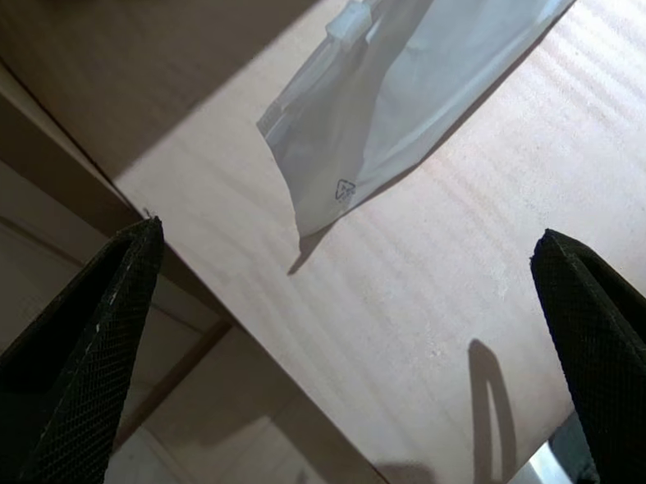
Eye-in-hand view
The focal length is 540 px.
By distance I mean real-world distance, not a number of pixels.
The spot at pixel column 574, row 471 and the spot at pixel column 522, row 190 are 58 cm apart.
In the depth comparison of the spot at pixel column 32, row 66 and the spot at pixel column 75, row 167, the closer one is the spot at pixel column 75, row 167.
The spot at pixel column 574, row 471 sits 65 cm from the camera.
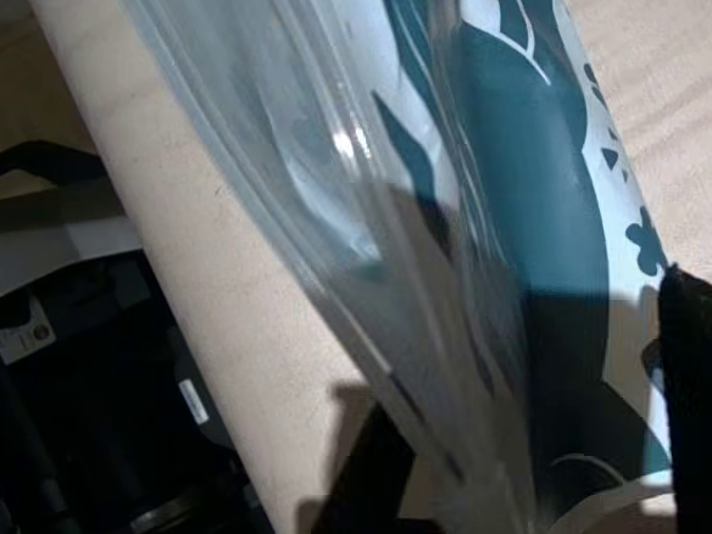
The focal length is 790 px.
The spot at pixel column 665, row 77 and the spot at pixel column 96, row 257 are 66 cm apart.
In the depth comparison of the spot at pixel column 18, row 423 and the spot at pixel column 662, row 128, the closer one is the spot at pixel column 662, row 128.
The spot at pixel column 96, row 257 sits 79 cm from the camera.
